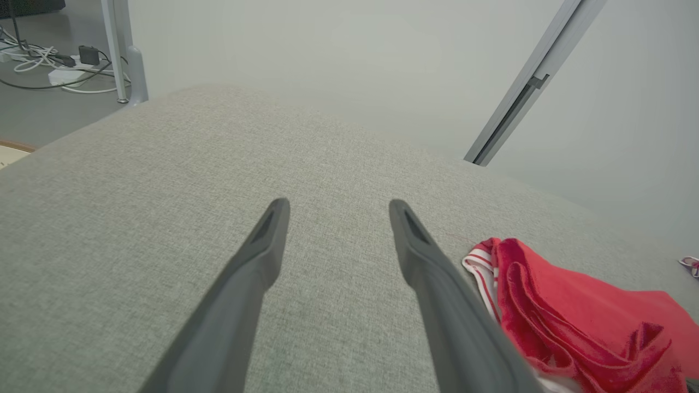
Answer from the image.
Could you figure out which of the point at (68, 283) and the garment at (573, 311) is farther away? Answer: the garment at (573, 311)
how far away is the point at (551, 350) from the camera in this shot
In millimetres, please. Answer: about 165mm
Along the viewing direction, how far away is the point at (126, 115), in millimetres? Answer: about 301mm
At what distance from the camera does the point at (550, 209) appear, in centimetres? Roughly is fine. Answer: about 37cm
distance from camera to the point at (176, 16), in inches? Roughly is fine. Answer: about 27in
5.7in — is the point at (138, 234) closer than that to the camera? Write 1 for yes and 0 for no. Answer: 0
